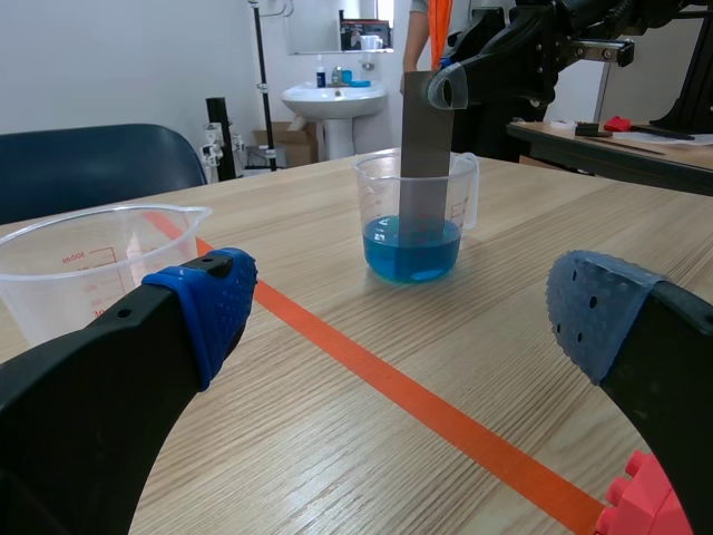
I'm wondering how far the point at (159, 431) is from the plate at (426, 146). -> 27.5 cm
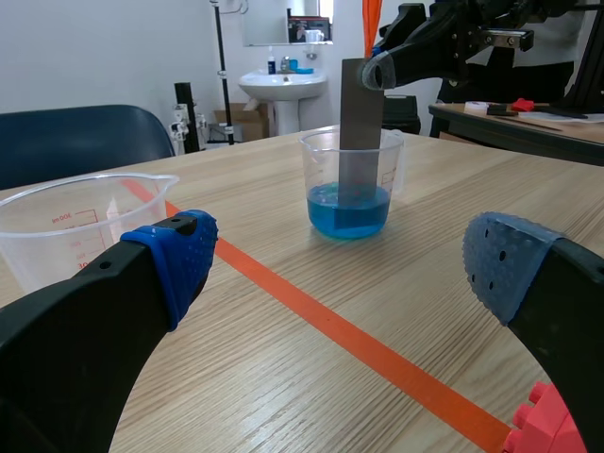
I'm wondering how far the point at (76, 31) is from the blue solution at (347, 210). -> 208.9 cm
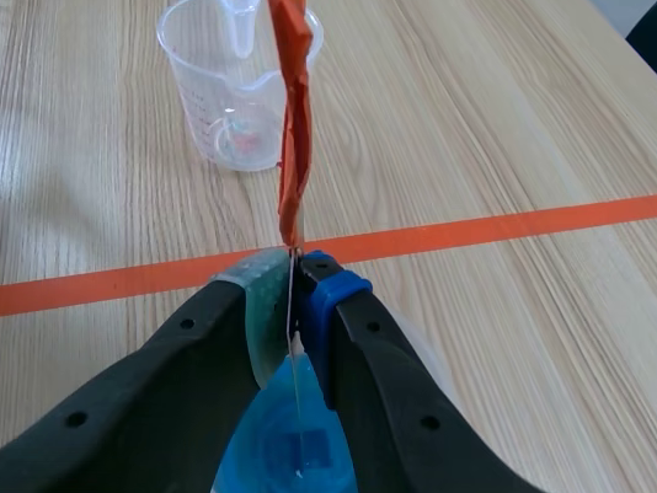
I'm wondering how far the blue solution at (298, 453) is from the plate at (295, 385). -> 3.2 cm
